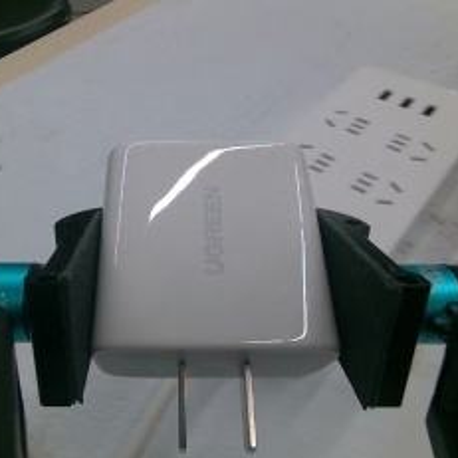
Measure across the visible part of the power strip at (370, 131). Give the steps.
Physical span: about 8.8 cm
Edges: (324, 99), (441, 182)
Span in the image = sqrt((441 - 324)^2 + (182 - 99)^2) = 143 px
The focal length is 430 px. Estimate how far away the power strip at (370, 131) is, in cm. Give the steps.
Distance = focal length * physical span / span in the image = 430 * 8.8 / 143 = 26.5 cm
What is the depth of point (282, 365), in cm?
8.9
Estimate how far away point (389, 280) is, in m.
0.073
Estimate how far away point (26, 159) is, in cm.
30.5
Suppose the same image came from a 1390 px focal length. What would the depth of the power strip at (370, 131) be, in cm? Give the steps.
Distance = focal length * physical span / span in the image = 1390 * 8.8 / 143 = 85.5 cm
